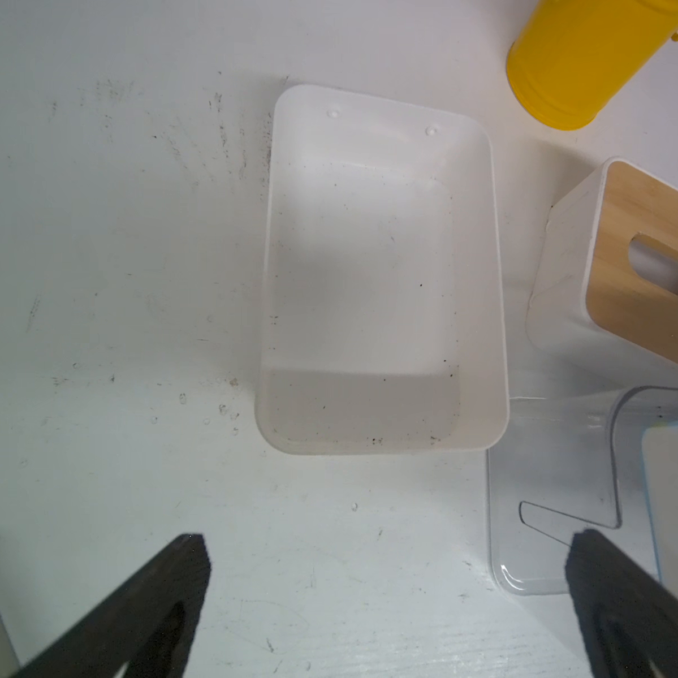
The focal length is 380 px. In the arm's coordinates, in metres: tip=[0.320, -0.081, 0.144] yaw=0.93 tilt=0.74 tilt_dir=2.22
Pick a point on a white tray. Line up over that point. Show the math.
White tray: at (383, 342)
Where the gripper would land: (333, 483)
Error right in the picture ~ 0.030 m
Error up in the picture ~ 0.081 m
Picture right, in the arm's axes = (cos(yaw), sin(yaw)) = (cos(0.93), sin(0.93)) = (0.598, 0.802)
Picture up, in the arm's axes = (-sin(yaw), cos(yaw)) = (-0.802, 0.598)
Move = error right * picture right + error up * picture up = 0.030 * (0.598, 0.802) + 0.081 * (-0.802, 0.598) = (-0.047, 0.072) m
New position = tip + move = (0.320, -0.081) + (-0.047, 0.072) = (0.273, -0.009) m
Length of the move = sqrt((-0.047)**2 + 0.072**2) = 0.086 m
Lined up before the move (within 0.02 m)? 0.086 >= 0.02, so no
